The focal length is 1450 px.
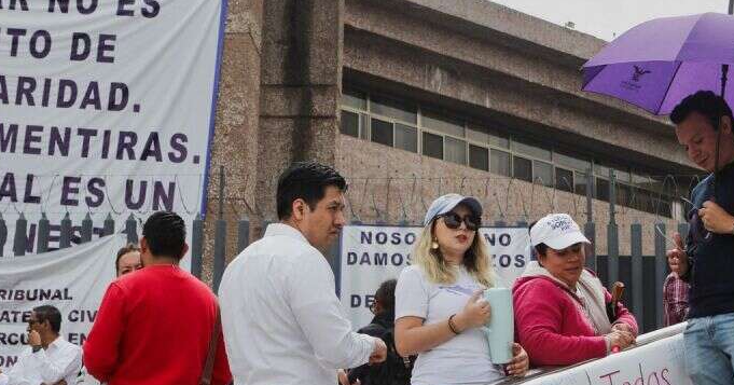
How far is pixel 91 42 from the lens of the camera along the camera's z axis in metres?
13.9

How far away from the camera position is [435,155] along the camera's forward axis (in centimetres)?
2660

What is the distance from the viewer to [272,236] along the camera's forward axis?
4804 mm

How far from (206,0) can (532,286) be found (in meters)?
8.60

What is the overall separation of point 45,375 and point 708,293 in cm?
537

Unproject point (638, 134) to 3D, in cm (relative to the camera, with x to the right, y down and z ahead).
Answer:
(548, -118, 2918)

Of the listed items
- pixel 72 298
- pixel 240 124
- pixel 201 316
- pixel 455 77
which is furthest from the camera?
pixel 455 77

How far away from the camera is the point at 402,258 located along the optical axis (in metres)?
12.1

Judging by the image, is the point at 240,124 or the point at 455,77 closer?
the point at 240,124

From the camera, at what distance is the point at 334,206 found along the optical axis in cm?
489

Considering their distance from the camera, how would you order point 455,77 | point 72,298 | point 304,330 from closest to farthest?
point 304,330 → point 72,298 → point 455,77

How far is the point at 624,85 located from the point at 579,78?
21302 mm

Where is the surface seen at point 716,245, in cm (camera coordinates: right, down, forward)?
(133, 20, 548)

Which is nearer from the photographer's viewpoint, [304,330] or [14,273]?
[304,330]

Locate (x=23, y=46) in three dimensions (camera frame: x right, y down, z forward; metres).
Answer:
(-3.26, -1.38, 13.92)

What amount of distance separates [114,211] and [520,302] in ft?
26.0

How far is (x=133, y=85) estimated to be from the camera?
13.7 m

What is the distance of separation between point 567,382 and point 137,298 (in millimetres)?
1710

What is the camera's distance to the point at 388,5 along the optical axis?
24317 mm

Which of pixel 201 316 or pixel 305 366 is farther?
pixel 201 316

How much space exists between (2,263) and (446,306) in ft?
22.9

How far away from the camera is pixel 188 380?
5.64m

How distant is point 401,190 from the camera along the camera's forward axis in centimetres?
2443
